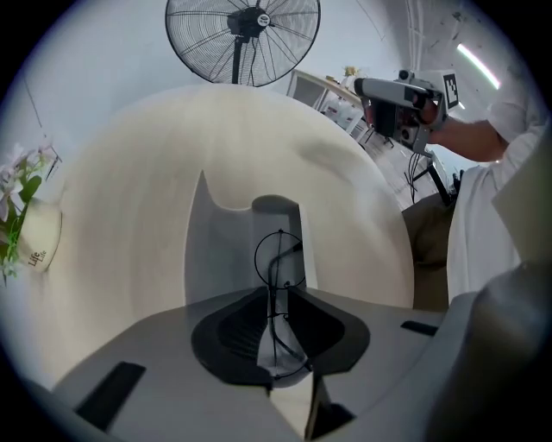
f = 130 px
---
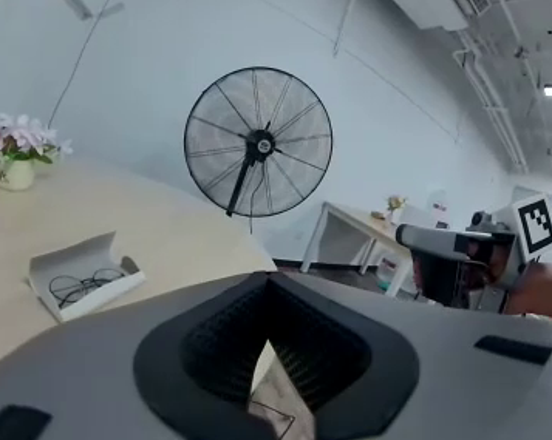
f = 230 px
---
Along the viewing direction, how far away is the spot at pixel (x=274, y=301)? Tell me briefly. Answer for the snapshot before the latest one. It's 121mm away.
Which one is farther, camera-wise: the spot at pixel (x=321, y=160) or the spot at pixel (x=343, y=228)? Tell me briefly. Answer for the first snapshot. I think the spot at pixel (x=321, y=160).
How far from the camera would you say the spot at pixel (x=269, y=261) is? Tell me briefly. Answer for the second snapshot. The depth is 679mm.
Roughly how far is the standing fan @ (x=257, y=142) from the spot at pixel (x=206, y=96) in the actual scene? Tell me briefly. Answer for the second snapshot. Roughly 348mm in a straight line.
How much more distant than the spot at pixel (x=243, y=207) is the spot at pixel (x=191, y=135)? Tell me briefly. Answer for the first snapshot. My estimate is 36mm.
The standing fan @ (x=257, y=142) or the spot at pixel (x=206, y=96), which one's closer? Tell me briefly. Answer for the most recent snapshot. The spot at pixel (x=206, y=96) sits closer.
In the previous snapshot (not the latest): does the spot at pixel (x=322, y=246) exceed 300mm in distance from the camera no
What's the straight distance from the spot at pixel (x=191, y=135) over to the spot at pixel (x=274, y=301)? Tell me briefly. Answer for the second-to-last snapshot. The distance is about 285mm.
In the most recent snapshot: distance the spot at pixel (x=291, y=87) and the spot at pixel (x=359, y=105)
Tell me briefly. Looks like 1275mm.
